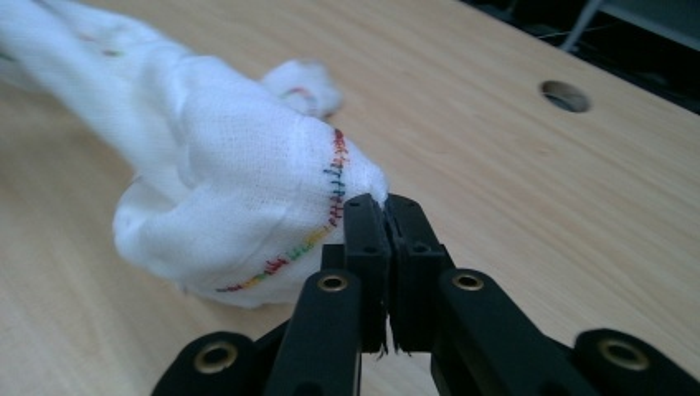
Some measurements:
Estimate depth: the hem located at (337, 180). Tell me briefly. 10.6 cm or so.
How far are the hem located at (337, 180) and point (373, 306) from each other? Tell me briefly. 4.2 cm
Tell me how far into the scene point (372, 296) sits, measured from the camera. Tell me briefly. Looks like 7.7 cm.
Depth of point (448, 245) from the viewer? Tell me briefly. I'd say 21.9 cm.
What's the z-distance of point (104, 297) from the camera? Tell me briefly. 17.2 cm.
